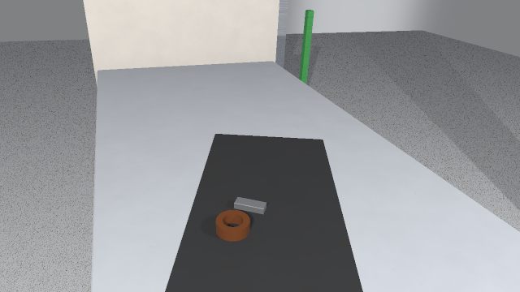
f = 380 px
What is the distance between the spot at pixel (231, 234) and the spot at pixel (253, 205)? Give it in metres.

0.08

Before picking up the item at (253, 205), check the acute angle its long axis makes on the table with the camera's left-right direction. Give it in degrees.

15

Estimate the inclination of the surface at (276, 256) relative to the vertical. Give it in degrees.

90

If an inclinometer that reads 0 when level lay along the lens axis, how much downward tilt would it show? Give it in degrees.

27

